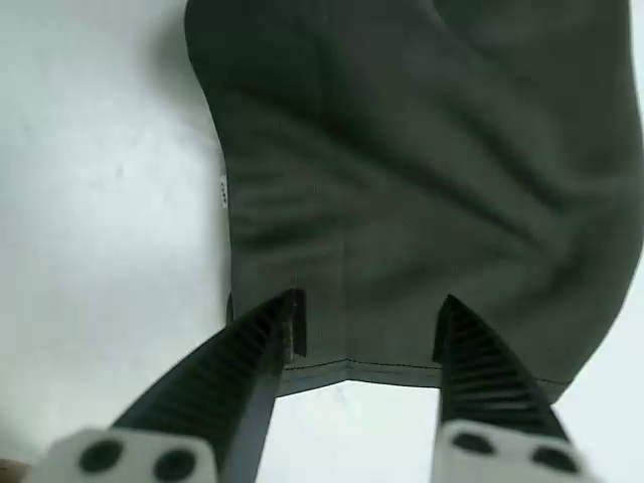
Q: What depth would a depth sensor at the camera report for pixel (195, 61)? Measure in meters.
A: Roughly 0.166 metres
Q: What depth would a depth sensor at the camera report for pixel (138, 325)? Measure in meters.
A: Roughly 0.211 metres
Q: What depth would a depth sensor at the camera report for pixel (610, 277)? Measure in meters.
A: Roughly 0.199 metres
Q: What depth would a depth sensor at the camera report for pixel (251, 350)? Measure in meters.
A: Roughly 0.107 metres
